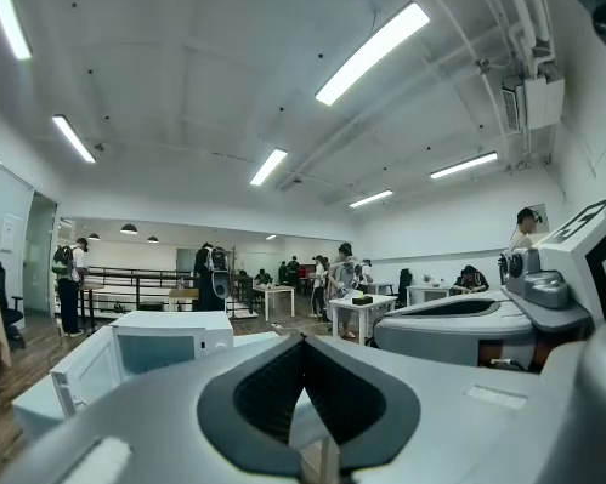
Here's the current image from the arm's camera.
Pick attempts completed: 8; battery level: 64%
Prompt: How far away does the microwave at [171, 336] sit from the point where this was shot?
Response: 50 cm

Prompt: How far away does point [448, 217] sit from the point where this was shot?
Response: 373 cm

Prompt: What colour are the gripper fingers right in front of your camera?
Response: The gripper fingers are black.

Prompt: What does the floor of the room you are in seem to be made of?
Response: Wood or wood-look planks

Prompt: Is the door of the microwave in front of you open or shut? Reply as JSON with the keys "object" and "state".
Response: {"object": "microwave door", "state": "open"}

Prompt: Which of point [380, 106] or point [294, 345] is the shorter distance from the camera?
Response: point [294, 345]

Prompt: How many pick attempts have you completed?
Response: 8 pick attempts

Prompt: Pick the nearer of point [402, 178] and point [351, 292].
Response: point [351, 292]

